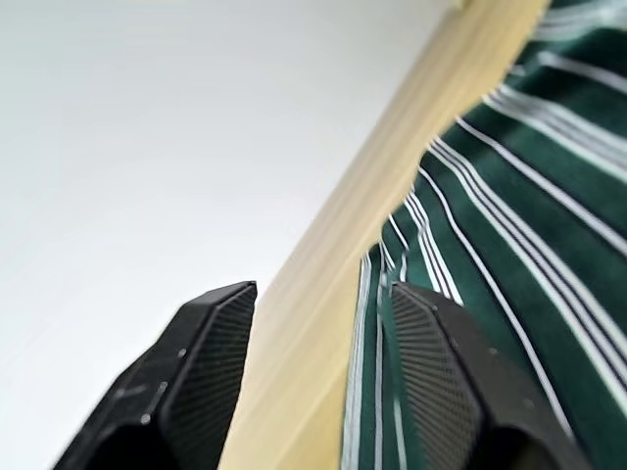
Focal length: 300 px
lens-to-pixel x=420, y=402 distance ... 75 mm
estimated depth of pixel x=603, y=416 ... 88 mm
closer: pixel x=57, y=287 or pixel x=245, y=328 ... Pixel x=245, y=328
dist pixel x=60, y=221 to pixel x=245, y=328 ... 605 mm
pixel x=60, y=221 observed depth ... 515 mm
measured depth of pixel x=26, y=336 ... 530 mm
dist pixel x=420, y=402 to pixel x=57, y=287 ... 671 mm
